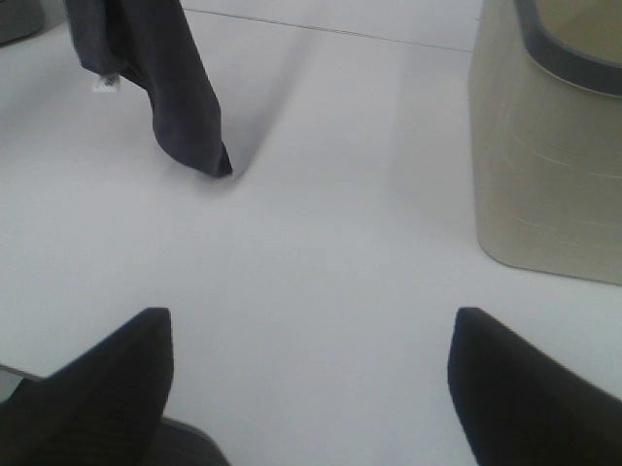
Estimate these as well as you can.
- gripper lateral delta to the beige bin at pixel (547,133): Right: 16.6 centimetres.
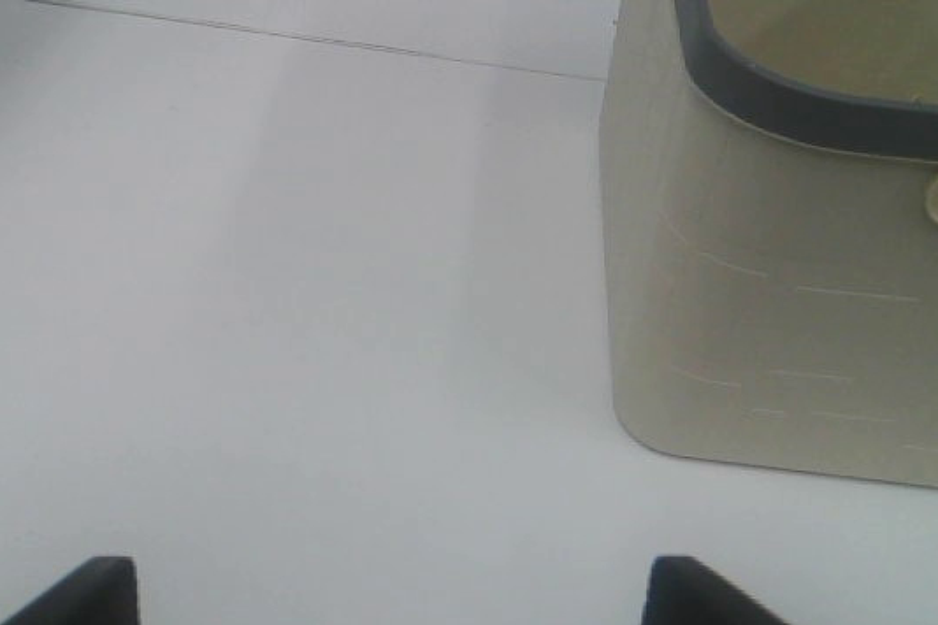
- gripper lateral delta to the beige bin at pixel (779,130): Right: 13.8 centimetres.
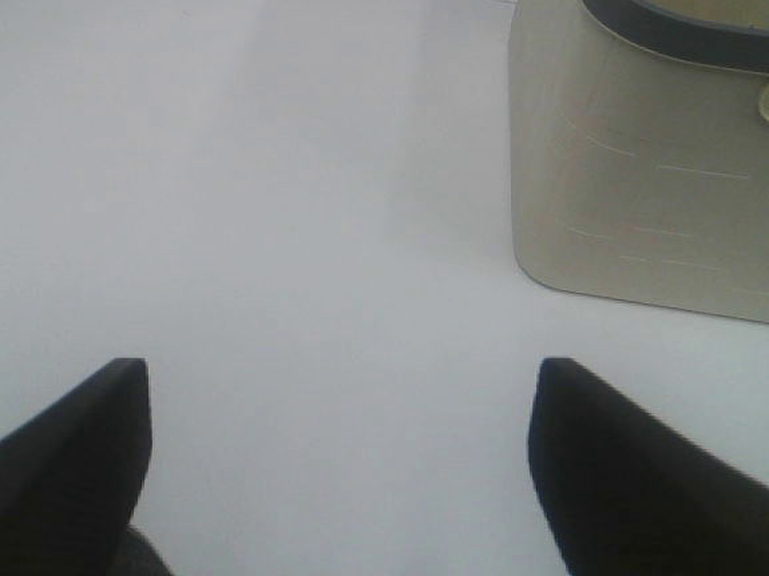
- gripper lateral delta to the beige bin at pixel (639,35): Right: 14.0 centimetres.
